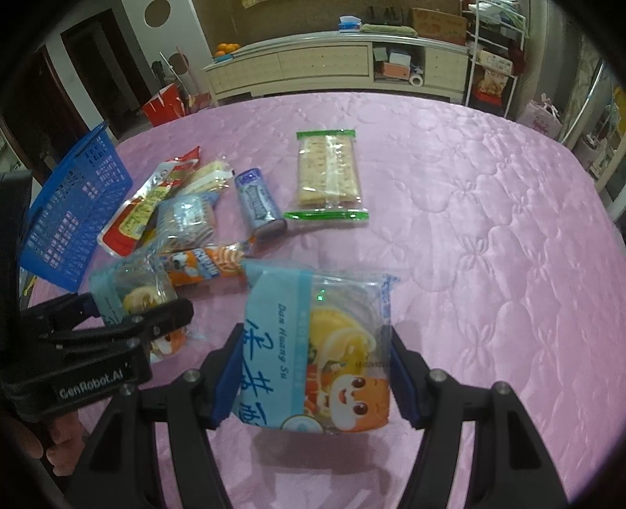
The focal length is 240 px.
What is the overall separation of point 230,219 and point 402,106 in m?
0.296

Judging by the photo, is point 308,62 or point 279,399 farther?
point 308,62

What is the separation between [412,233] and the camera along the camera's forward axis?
0.180 meters

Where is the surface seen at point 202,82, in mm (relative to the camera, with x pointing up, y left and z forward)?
(1620, 981, 1477)

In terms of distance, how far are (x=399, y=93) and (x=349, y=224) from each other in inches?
58.72

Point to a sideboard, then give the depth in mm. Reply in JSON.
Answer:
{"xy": [332, 63], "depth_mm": 1053}

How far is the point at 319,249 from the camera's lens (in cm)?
18.6

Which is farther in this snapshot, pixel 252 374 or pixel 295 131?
pixel 295 131

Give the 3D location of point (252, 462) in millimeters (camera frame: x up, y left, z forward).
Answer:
(-131, 41, 116)

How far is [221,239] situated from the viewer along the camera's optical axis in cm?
20.7

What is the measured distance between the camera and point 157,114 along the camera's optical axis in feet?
3.793

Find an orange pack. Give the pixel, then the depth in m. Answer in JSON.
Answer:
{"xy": [202, 264], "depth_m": 0.168}

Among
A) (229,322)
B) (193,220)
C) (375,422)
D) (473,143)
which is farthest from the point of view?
(473,143)

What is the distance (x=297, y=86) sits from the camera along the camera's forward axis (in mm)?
1227

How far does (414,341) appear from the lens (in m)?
0.142

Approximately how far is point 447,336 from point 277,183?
0.205 meters

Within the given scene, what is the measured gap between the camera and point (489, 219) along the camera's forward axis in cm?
17.4

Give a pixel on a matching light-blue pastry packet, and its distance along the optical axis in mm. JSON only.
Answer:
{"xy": [317, 352], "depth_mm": 96}

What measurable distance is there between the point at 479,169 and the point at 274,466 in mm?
331

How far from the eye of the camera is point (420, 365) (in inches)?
3.23
